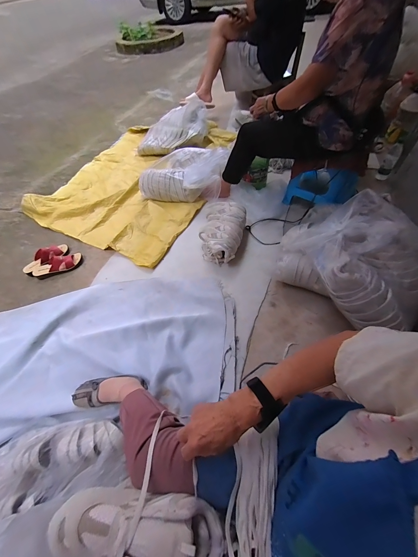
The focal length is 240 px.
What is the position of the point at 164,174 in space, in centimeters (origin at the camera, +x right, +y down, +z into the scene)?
(-25.3, -59.0, 138.4)

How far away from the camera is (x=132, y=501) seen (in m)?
0.405

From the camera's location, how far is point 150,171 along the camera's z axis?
141.8 centimetres

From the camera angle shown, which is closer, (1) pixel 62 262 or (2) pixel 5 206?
(1) pixel 62 262

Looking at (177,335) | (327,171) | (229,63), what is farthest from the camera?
(229,63)

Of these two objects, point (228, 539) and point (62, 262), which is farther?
point (62, 262)

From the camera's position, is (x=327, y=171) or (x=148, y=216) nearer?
(x=327, y=171)

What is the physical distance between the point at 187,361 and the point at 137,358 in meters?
0.197

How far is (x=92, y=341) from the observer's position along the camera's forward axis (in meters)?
0.943

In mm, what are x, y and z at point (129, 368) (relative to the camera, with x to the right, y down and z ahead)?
(-296, 333, 907)

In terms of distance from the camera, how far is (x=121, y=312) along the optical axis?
1019 mm

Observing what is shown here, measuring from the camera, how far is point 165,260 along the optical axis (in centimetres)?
119.7

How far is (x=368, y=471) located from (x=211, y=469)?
28.6 cm

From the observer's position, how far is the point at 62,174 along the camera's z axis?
6.086ft

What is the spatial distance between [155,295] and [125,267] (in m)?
0.240

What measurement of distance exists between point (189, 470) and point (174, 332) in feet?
1.808

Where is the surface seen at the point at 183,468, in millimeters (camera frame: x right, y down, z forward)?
(-44, 332, 426)

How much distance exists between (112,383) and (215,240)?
2.277 feet

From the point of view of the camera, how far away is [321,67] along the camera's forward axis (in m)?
0.816

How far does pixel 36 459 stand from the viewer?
0.608 metres

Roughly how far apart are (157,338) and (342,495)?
2.563 feet

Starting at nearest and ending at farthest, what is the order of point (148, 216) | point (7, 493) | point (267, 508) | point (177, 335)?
1. point (267, 508)
2. point (7, 493)
3. point (177, 335)
4. point (148, 216)

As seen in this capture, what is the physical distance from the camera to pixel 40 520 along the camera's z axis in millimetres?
505
